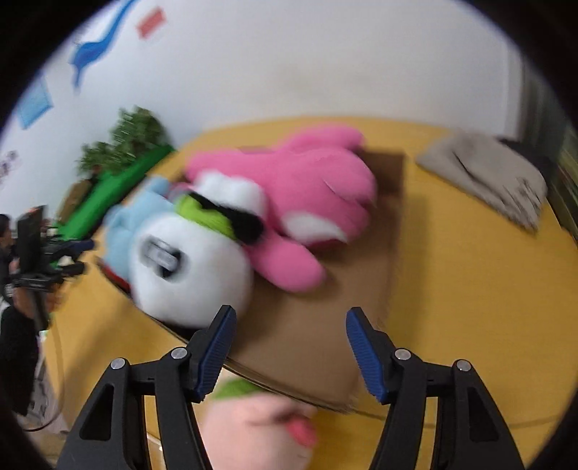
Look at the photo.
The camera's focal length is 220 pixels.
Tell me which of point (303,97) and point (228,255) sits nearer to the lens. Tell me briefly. Point (228,255).
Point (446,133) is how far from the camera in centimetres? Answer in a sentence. Point (446,133) sits about 48.1 cm away.
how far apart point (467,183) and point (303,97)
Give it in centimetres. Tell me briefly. Looks like 64.6 cm.
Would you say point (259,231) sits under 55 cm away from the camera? yes
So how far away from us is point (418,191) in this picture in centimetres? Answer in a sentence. It's about 33.6 cm away.
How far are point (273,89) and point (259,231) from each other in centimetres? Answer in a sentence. I get 76.5 cm.
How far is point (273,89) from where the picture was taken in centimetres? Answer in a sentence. Point (273,89) sits about 69.6 cm away.
